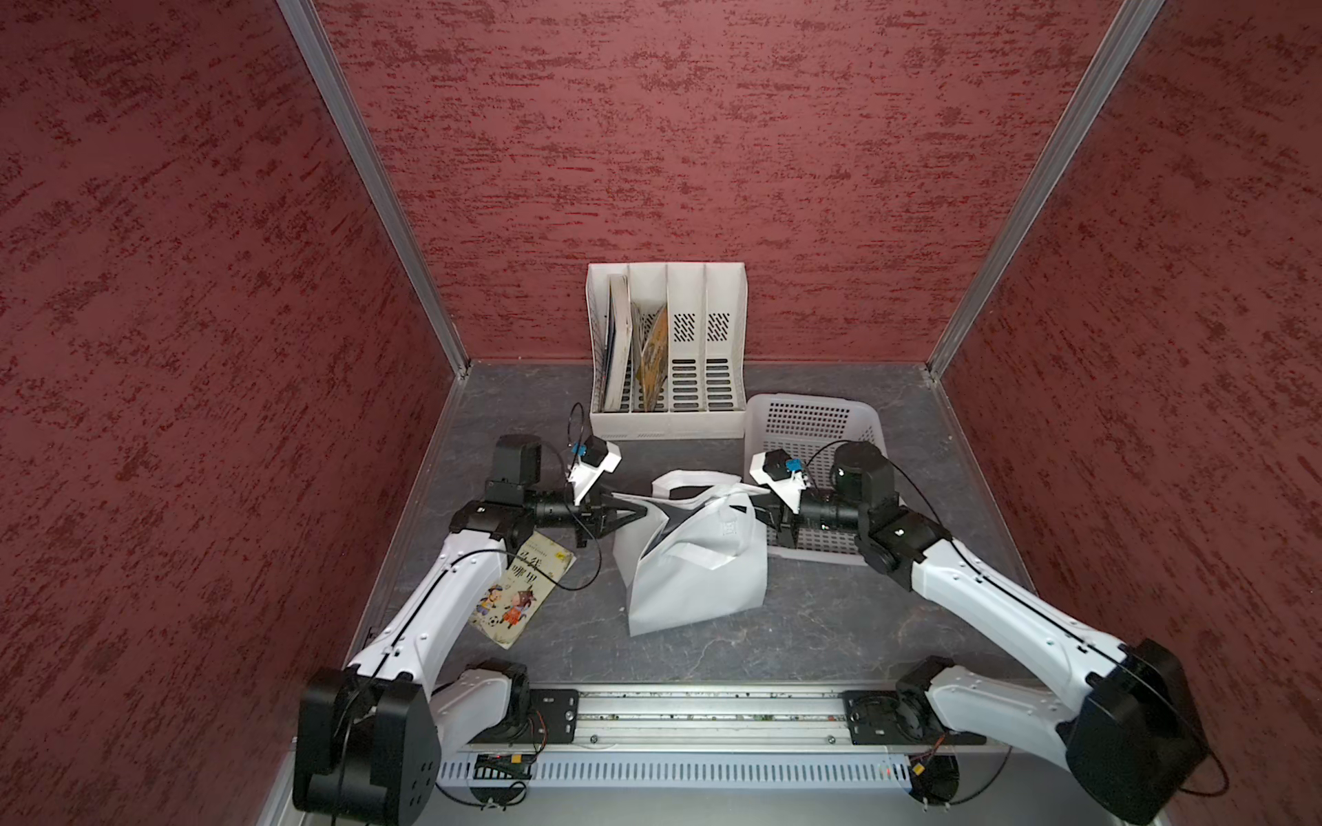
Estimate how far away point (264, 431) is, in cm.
67.7
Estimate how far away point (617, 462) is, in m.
0.670
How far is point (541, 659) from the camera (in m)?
0.811
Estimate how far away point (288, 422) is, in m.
0.721
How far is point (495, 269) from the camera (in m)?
1.068
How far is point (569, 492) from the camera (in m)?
0.690
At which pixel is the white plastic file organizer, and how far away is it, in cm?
(666, 341), 103.8 cm
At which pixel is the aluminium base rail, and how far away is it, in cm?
(657, 721), 76.6 cm
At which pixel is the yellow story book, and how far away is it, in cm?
(651, 330), 97.0 cm
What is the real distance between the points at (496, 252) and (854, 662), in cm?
101.4
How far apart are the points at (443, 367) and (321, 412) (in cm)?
42.7
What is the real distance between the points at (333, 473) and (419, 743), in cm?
56.0
